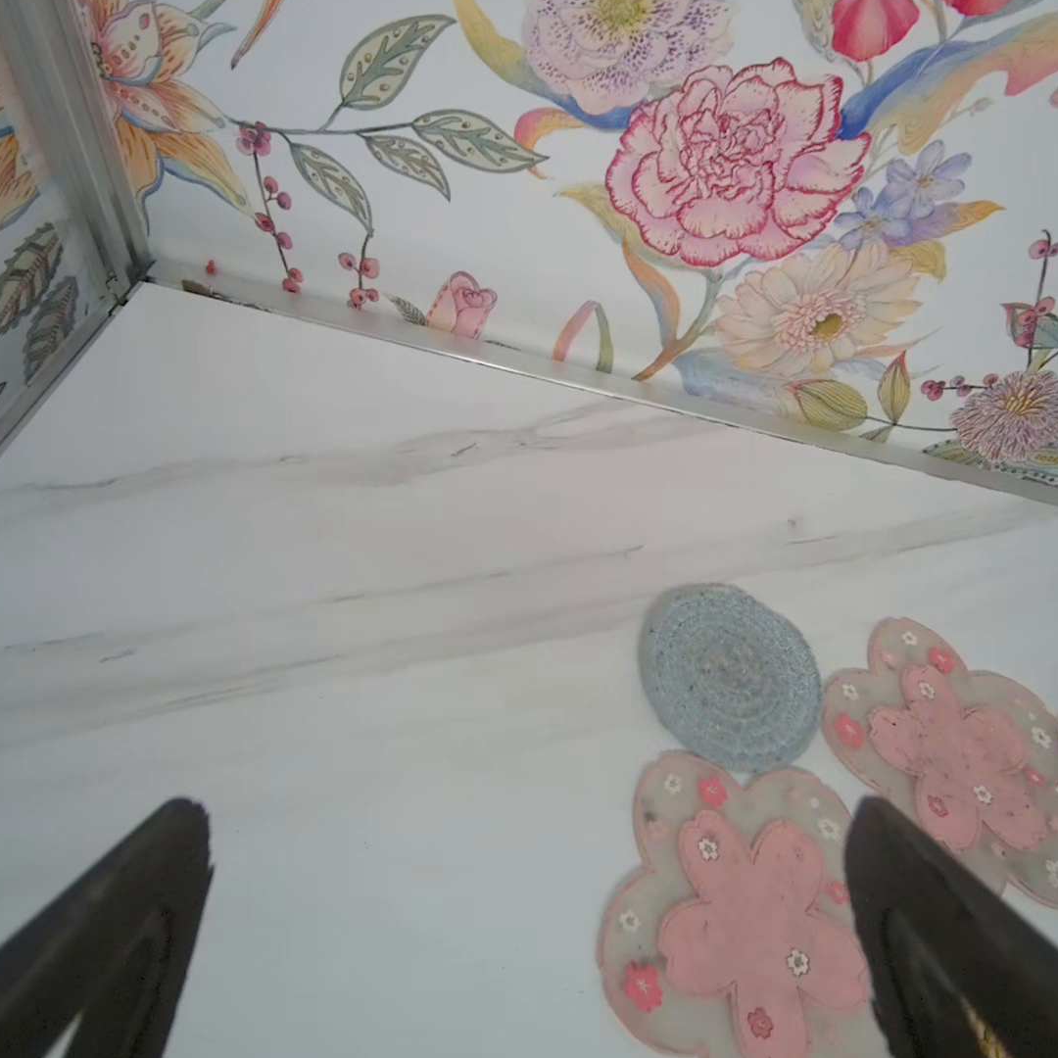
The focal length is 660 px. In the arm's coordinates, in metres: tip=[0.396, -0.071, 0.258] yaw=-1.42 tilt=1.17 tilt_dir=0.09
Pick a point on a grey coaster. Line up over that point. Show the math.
Grey coaster: at (731, 678)
Going straight down, the gripper lands at: (432, 988)
Offset right in the picture ≈ 0.161 m
Offset up in the picture ≈ 0.135 m
Picture right, in the arm's axes = (cos(yaw), sin(yaw)) = (cos(-1.42), sin(-1.42)) = (0.150, -0.989)
Picture up, in the arm's axes = (-sin(yaw), cos(yaw)) = (0.989, 0.150)
Move = offset right × picture right + offset up × picture up = 0.161 × (0.150, -0.989) + 0.135 × (0.989, 0.150) = (0.158, -0.139) m
Target = tip + move = (0.396, -0.071) + (0.158, -0.139) = (0.554, -0.210) m
Length of the move = √(0.158² + (-0.139)²) = 0.210 m
Lined up to begin with (within 0.02 m)? 0.210 ≥ 0.02, so no
